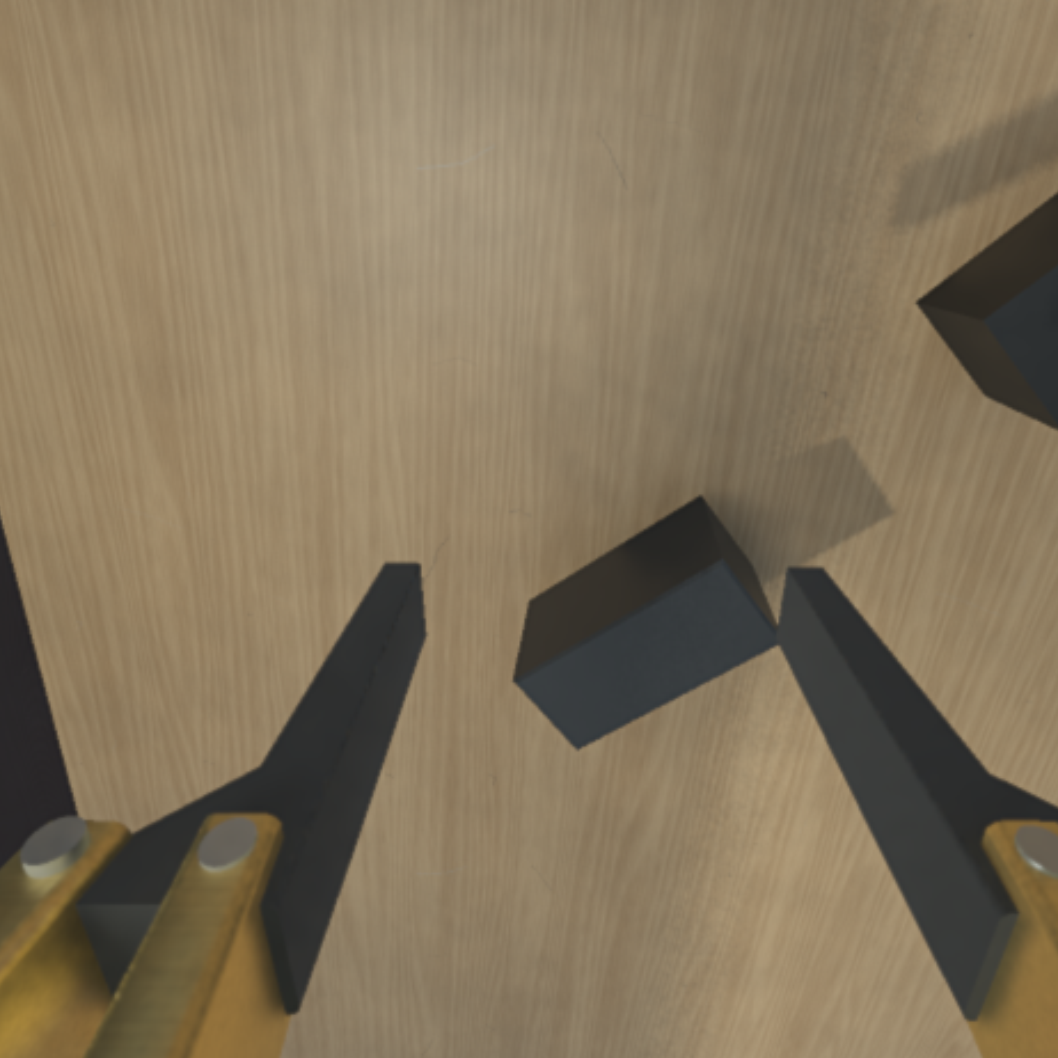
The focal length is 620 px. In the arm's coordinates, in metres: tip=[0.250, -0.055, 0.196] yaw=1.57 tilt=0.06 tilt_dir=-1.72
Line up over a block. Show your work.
Block: pixel (642, 626)
Spot straight below the gripper: (604, 406)
Gap right in the image ≈ 0.013 m
Gap up in the image ≈ -0.056 m
Image right, in the arm's axes = (cos(yaw), sin(yaw)) = (cos(1.57), sin(1.57)) = (0.001, 1.000)
Image up, in the arm's axes = (-sin(yaw), cos(yaw)) = (-1.000, 0.001)
Move = gap right × image right + gap up × image up = 0.013 × (0.001, 1.000) + (-0.056) × (-1.000, 0.001) = (0.056, 0.013) m
Target = tip + move = (0.250, -0.055) + (0.056, 0.013) = (0.306, -0.042) m
Distance to move = √(0.056² + 0.013²) = 0.057 m
Lined up already (within 0.02 m)? 0.057 ≥ 0.02, so no
